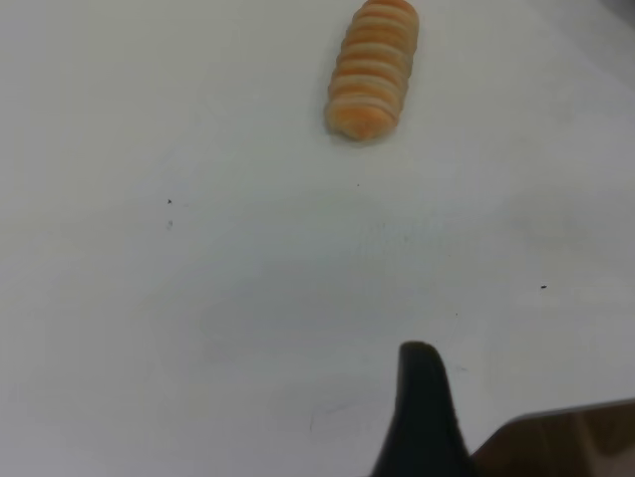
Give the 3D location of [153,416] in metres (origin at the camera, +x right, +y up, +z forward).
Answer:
(-0.112, -0.122, 0.425)

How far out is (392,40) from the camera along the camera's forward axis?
526mm

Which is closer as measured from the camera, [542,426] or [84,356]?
[542,426]

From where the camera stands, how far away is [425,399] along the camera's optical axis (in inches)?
4.02

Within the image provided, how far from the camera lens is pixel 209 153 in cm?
52.6

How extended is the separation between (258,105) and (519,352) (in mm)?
300

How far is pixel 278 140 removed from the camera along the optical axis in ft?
1.739

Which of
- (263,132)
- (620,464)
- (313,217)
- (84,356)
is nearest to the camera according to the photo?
(620,464)

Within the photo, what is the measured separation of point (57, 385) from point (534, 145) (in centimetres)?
41.6

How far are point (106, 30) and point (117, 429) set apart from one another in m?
0.375

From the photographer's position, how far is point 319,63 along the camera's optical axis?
56.8 centimetres

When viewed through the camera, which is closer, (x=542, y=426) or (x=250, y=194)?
(x=542, y=426)

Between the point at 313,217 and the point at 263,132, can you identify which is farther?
the point at 263,132

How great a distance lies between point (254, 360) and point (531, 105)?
322mm

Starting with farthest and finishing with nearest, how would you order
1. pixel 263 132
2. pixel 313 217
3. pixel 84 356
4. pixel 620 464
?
pixel 263 132, pixel 313 217, pixel 84 356, pixel 620 464

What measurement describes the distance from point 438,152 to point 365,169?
0.064 m

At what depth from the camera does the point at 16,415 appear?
0.429 m

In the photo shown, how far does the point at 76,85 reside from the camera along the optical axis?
564 mm

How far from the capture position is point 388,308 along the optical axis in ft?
1.496

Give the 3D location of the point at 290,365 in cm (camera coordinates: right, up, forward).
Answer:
(-1.9, -9.1, 43.9)

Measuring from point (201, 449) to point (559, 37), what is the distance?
1.547 feet

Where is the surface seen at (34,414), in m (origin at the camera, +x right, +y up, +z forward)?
(-0.195, -0.122, 0.429)

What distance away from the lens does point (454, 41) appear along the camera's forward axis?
0.574 meters
